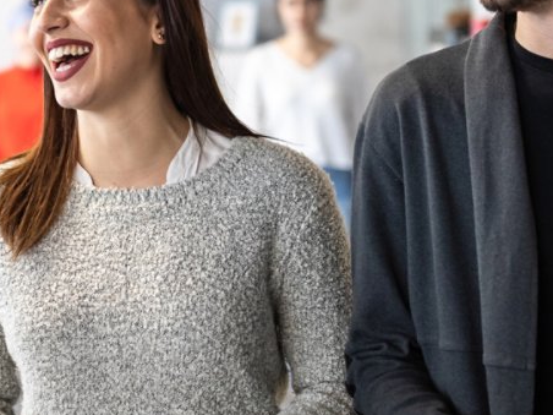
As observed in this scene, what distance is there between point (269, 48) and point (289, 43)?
0.11 m

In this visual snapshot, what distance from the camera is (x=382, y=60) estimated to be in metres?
9.63

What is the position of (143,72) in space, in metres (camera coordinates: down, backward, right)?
(-0.18, -1.76, -0.18)

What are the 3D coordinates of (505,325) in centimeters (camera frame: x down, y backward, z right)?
(12, -146, 24)

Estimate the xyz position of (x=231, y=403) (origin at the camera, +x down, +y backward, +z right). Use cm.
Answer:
(24, -165, -6)

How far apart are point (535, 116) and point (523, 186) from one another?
3.9 inches

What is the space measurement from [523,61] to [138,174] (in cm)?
51

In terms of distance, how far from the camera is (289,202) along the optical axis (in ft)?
5.48

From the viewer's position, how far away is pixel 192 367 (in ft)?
5.37

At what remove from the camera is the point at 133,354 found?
5.38 ft

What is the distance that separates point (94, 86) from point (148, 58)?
102 millimetres

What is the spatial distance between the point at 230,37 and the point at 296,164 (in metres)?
8.38

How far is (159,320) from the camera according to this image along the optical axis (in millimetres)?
1631

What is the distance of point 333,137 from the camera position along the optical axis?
5502 millimetres

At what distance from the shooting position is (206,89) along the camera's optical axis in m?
1.80

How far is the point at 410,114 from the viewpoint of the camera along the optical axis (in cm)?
155

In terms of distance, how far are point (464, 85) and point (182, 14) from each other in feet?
1.39

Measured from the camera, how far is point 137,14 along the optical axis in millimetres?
1751
